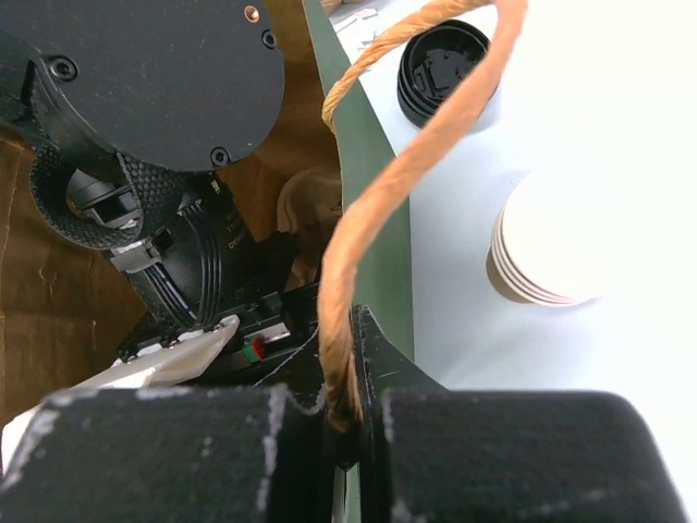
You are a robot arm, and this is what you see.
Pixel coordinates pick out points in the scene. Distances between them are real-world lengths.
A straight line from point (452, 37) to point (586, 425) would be 0.434 metres long.
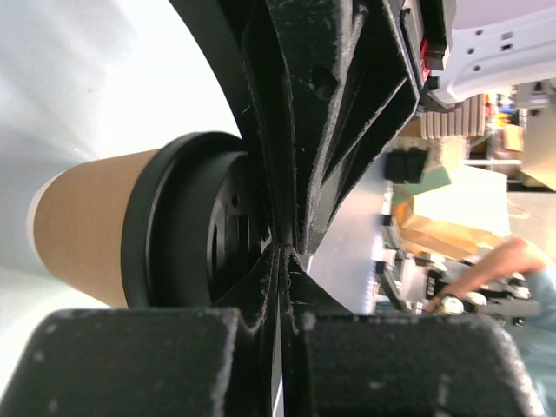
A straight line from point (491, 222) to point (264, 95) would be 1.064 metres long.
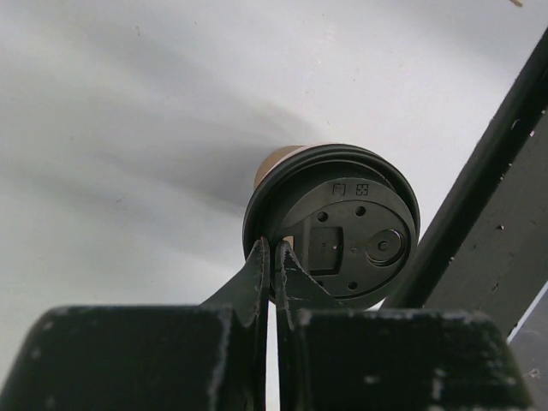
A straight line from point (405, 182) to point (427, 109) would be 0.155 metres long.
